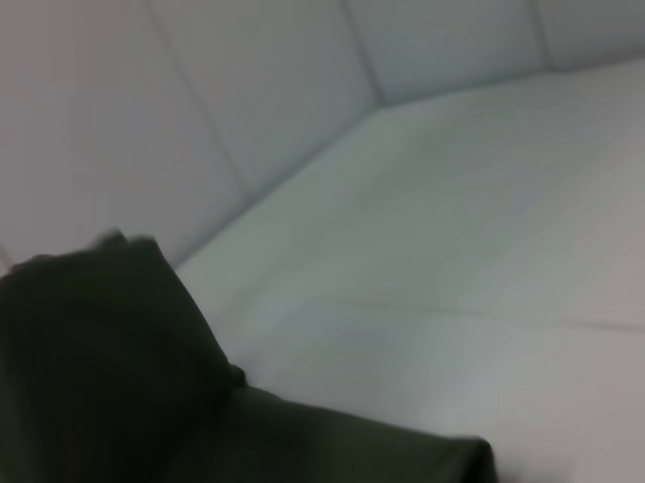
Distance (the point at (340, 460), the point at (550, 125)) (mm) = 574
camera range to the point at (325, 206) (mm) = 923
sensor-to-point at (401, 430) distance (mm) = 431
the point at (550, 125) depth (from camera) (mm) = 811
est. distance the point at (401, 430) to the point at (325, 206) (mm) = 529
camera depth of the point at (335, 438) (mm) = 439
